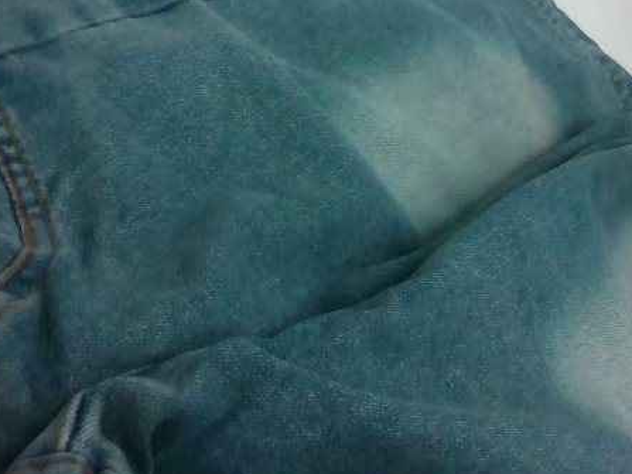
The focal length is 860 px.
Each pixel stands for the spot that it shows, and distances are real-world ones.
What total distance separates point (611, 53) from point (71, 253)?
41.9 cm

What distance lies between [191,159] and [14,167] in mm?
60

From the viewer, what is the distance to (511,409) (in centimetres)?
28.6

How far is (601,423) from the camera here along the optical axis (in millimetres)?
308

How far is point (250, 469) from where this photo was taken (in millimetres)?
219

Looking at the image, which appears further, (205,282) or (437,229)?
(437,229)

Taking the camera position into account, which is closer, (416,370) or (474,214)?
(416,370)

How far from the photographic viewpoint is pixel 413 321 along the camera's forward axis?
28.0 cm

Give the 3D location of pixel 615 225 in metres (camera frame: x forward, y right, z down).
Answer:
(0.382, 0.130, -0.005)

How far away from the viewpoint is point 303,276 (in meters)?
0.27

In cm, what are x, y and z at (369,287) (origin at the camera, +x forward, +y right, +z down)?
(28.9, 1.8, 1.7)

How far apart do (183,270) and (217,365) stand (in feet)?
0.11

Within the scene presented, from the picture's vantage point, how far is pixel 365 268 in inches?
11.55

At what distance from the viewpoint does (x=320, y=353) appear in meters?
0.25

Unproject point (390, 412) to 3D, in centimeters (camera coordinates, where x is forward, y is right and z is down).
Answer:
(24.7, 2.1, 4.9)

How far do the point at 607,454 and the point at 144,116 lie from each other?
188 millimetres

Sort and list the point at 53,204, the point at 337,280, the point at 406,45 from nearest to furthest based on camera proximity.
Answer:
the point at 53,204 → the point at 337,280 → the point at 406,45

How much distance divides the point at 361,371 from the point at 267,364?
0.124 ft

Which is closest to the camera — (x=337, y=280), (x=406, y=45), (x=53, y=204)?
(x=53, y=204)

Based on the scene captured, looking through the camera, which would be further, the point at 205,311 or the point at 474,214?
the point at 474,214

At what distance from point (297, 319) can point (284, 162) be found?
0.196ft

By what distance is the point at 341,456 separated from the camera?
0.23m

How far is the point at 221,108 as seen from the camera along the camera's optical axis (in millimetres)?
292
